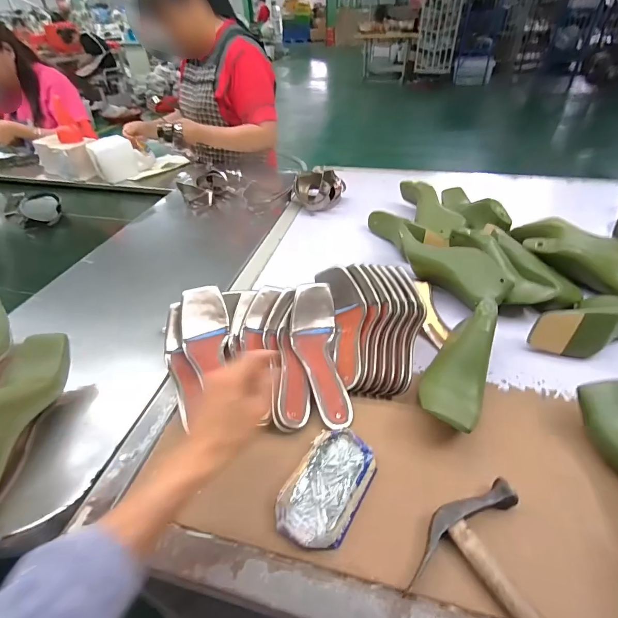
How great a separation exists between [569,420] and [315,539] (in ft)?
1.19

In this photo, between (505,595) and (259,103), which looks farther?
(259,103)

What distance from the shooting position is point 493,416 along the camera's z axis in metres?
0.48

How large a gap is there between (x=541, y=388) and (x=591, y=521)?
0.620 feet

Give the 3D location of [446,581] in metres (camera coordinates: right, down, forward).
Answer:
(0.133, 0.264, 0.346)

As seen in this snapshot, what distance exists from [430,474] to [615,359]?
1.380 feet

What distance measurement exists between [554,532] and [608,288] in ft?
1.60

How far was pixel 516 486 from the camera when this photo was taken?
15.59 inches

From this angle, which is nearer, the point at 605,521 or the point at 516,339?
the point at 605,521

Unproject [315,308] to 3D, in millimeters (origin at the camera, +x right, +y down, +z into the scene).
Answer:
(11, -1, 583)

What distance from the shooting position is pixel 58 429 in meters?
0.53

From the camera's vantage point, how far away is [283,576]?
13.88 inches

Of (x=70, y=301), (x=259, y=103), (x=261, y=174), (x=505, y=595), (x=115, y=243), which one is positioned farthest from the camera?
(x=261, y=174)

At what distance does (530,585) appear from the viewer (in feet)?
1.09

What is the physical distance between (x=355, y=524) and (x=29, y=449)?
0.45 metres

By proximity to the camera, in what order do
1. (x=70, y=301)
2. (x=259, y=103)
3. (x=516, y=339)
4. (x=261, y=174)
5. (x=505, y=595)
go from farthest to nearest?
(x=261, y=174) → (x=259, y=103) → (x=70, y=301) → (x=516, y=339) → (x=505, y=595)

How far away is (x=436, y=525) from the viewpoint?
0.37 m

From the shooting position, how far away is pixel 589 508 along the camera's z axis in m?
0.37

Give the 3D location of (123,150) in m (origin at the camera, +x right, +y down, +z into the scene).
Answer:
(-0.630, -0.537, 1.212)

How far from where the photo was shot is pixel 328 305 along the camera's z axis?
592 millimetres

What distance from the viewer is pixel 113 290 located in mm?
884

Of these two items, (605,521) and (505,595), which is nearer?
(505,595)

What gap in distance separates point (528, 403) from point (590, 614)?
9.17 inches
